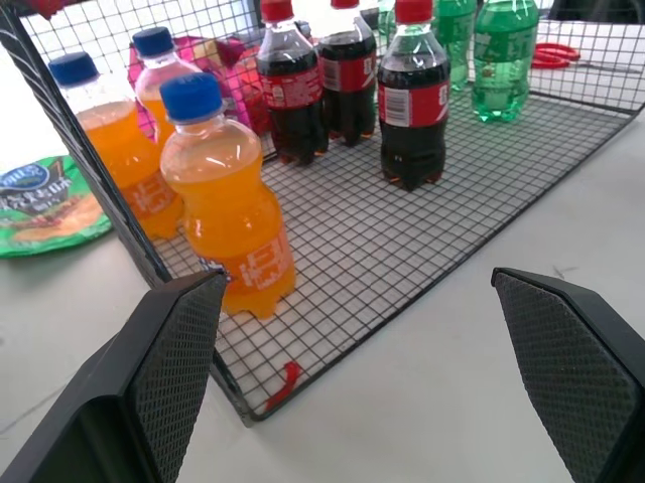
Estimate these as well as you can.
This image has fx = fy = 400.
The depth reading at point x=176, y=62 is 31.4 cm.
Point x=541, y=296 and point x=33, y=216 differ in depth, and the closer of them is point x=541, y=296.
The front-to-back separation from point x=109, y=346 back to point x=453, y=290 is 20.9 cm.
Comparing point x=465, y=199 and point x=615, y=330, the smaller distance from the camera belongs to point x=615, y=330.
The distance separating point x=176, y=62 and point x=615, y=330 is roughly 33.9 cm.
